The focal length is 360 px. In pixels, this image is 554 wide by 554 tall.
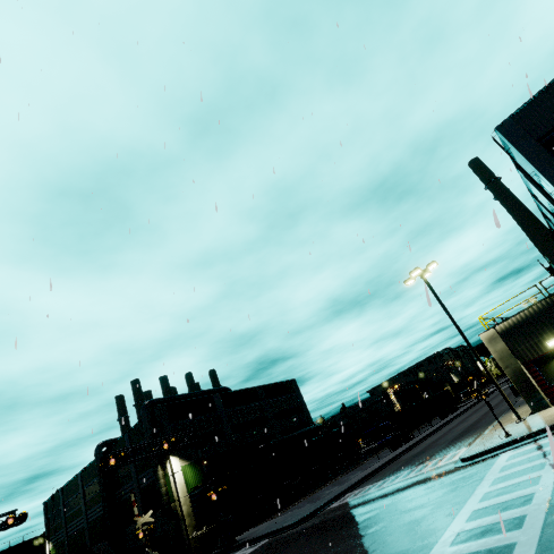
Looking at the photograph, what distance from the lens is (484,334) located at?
69.9ft

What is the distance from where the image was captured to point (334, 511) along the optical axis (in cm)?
2190

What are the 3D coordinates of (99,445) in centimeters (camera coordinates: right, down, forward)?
(-2364, 2266, 5005)

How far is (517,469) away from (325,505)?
16.6 meters

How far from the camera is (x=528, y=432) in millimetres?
15444

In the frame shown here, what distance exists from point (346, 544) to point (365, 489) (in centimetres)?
1210

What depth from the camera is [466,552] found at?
8056mm

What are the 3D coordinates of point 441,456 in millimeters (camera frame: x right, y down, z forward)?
(10568, 11426, 22783)

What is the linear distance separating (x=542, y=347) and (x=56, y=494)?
237ft

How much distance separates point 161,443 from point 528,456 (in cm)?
2571

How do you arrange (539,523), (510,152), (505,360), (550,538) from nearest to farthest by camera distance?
1. (550,538)
2. (539,523)
3. (505,360)
4. (510,152)

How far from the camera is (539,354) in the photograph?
19.5 metres

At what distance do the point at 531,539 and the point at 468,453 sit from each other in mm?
11679

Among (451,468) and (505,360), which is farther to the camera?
(505,360)

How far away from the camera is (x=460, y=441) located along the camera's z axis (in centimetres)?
2494

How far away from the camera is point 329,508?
24.3 metres

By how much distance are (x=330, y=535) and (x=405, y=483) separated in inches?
229

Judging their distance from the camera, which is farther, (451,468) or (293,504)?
(293,504)

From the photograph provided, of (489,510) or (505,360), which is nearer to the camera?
(489,510)

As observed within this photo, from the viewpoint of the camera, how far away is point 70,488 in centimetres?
5730

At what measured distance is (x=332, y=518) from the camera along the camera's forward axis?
20.1 metres

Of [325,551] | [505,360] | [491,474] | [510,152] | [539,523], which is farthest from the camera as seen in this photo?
[510,152]

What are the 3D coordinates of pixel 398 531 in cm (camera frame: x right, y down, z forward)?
(407, 846, 1194)
